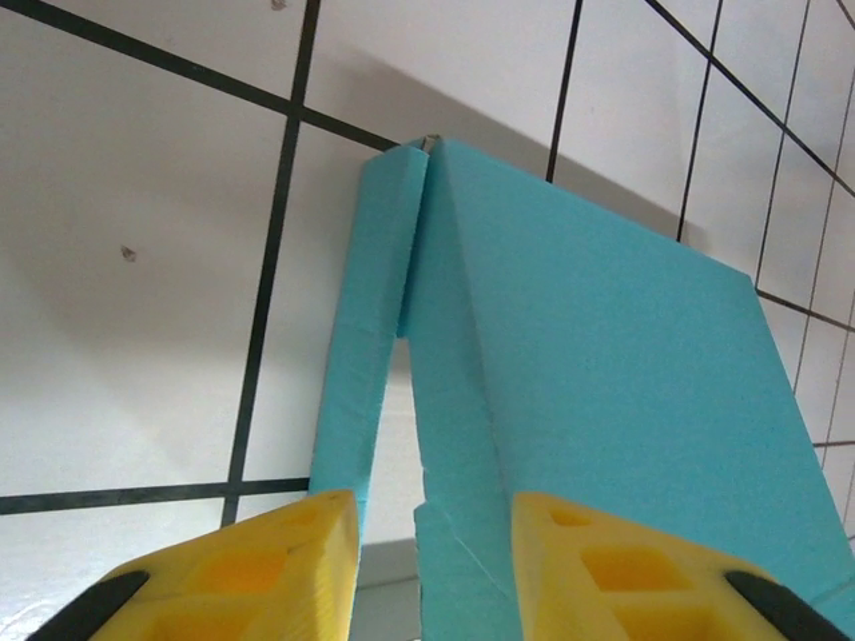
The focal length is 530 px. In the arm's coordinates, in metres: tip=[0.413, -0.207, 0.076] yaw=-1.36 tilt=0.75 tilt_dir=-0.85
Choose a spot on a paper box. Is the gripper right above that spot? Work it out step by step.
Paper box: at (603, 401)
Spot straight below the gripper: (280, 425)
Error right in the picture: about 0.080 m
Error up in the picture: about 0.002 m
Picture right, in the arm's axes = (cos(yaw), sin(yaw)) = (cos(-1.36), sin(-1.36)) = (0.209, -0.978)
Picture up, in the arm's axes = (-sin(yaw), cos(yaw)) = (0.978, 0.209)
Move = error right * picture right + error up * picture up = 0.080 * (0.209, -0.978) + 0.002 * (0.978, 0.209) = (0.019, -0.078) m
Target = tip + move = (0.413, -0.207) + (0.019, -0.078) = (0.432, -0.285) m
Distance to move = sqrt(0.019^2 + (-0.078)^2) = 0.080 m
Lined up (within 0.02 m)? 0.080 >= 0.02, so no
